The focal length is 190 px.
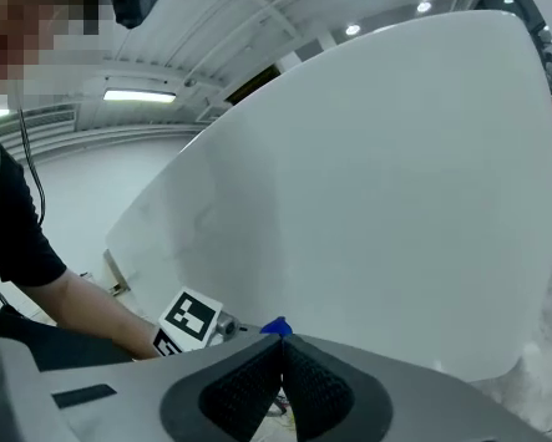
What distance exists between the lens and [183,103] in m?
3.474

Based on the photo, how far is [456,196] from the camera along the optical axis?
0.720ft

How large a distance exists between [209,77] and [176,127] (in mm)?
1308

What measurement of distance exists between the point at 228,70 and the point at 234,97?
81.2 centimetres

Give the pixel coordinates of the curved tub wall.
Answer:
(405,179)

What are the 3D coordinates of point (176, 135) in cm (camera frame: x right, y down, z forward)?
(-236.5, -208.4, 408.8)

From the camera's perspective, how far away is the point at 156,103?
3103 mm

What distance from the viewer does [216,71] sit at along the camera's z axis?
3035 millimetres

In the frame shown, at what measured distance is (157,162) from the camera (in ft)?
12.297

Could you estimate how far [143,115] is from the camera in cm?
320.1

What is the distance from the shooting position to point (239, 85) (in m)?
3.384

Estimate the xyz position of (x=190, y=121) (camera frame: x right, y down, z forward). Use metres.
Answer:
(-2.126, -2.505, 4.266)

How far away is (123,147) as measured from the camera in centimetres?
316.2

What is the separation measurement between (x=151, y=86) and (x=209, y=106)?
135.2 cm
